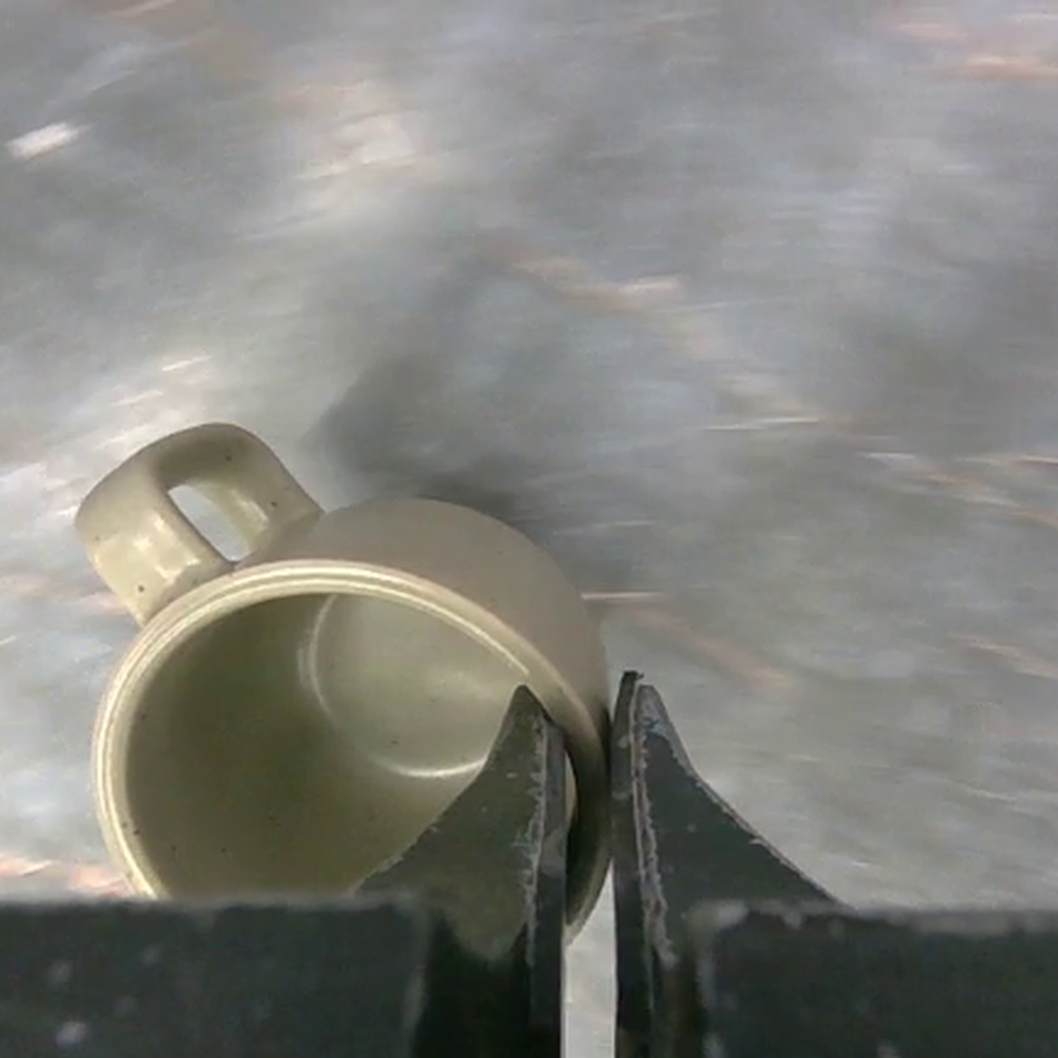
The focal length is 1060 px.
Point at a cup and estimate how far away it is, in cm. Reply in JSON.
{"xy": [335, 652], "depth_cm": 16.4}
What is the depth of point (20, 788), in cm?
20.9
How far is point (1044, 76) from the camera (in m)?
0.175
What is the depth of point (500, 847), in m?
0.087
